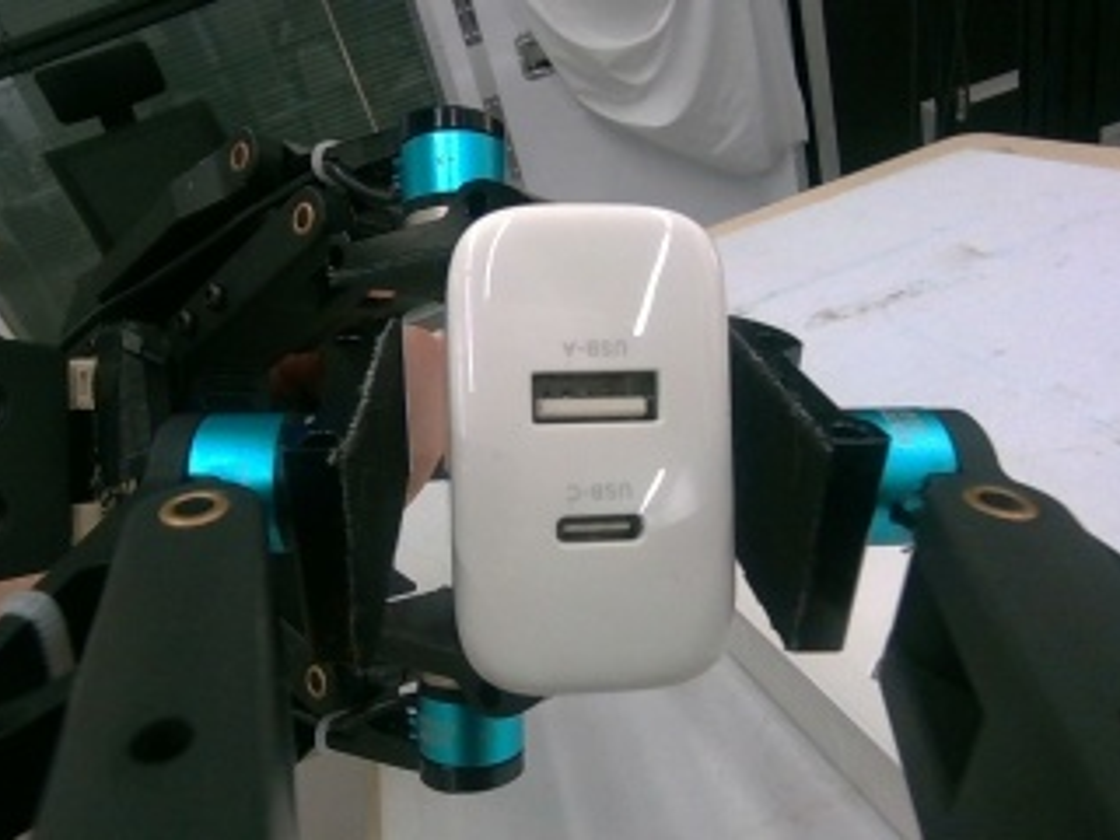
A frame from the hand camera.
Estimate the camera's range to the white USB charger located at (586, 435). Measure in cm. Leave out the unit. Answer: 9.4
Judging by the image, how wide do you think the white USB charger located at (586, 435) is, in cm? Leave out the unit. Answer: 3.4
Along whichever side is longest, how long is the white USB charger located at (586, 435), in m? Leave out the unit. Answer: 0.062
